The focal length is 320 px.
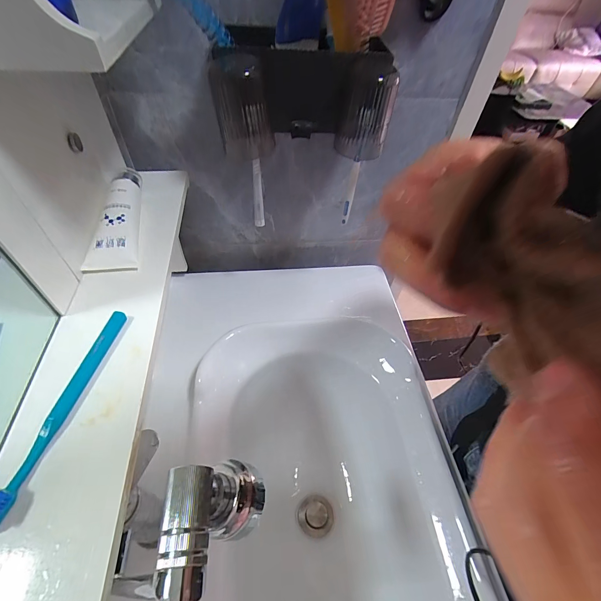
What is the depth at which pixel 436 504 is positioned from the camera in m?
0.49

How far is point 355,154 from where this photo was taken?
0.45 metres

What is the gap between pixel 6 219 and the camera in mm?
259

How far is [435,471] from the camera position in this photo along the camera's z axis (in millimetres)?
504

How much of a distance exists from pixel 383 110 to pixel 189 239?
0.45 meters

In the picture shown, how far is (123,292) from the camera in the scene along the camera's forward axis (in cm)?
34.6

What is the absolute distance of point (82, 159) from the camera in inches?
14.68

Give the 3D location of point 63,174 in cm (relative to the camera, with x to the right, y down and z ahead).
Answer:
(-25.4, -13.5, 34.5)

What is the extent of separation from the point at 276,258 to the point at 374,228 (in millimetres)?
229

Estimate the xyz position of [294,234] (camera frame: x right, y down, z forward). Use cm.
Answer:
(-1.2, -14.3, 69.8)

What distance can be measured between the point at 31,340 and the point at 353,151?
16.96 inches

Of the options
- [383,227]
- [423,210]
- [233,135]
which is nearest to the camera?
[423,210]

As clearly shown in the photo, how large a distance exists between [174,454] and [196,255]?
399mm

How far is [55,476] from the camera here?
237 mm

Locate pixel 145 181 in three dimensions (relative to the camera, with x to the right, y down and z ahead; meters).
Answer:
(-0.225, -0.174, 0.467)

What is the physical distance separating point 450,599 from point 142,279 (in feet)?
1.80

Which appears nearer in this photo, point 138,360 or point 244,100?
point 138,360

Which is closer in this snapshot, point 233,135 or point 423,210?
point 423,210

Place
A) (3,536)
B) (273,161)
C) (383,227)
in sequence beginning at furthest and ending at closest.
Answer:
1. (383,227)
2. (273,161)
3. (3,536)

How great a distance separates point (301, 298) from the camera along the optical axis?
699 mm

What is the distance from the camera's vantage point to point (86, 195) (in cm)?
39.6

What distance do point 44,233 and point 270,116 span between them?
0.970 ft
